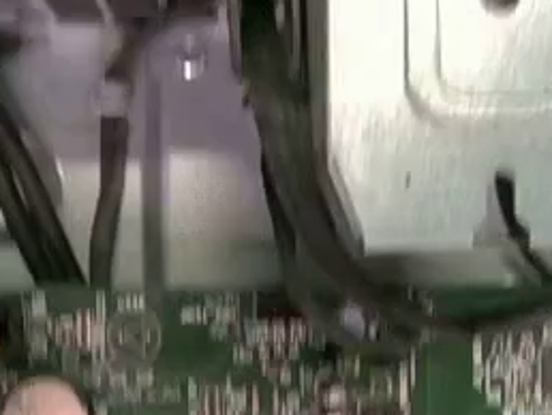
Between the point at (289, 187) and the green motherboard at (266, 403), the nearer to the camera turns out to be the point at (289, 187).
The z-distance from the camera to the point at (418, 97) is 12.0 centimeters.
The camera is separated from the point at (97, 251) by 20.9 centimeters.
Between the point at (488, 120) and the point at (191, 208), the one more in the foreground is the point at (488, 120).
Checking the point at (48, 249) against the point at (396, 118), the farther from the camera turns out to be the point at (48, 249).
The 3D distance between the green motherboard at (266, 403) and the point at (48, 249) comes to 6.5 centimeters.
